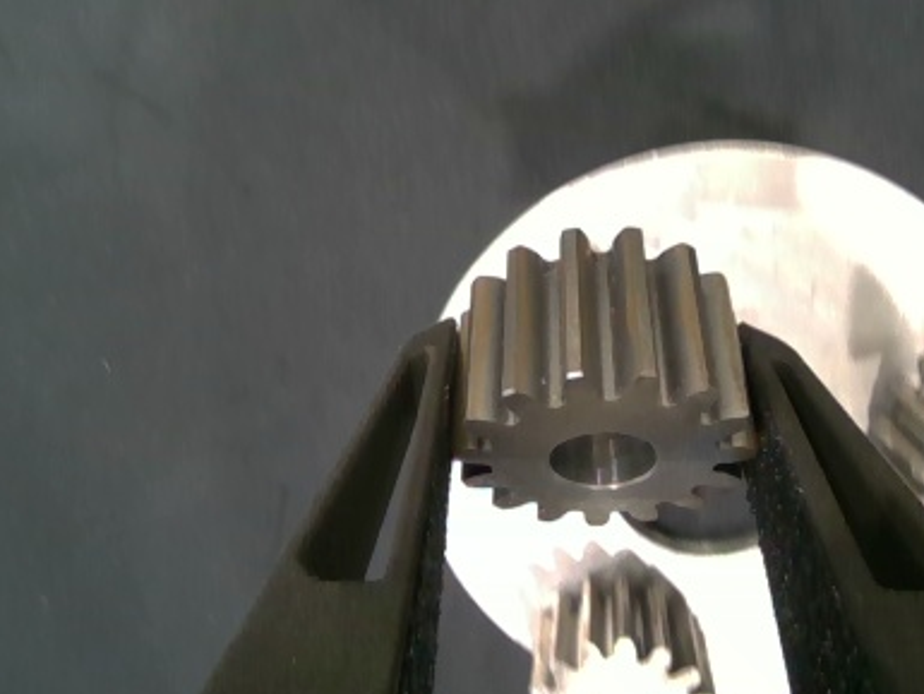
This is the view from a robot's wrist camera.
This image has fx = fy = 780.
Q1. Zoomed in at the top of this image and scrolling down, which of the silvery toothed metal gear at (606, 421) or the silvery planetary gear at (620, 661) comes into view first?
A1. the silvery toothed metal gear

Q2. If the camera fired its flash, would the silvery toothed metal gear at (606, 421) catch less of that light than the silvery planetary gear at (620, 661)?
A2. no

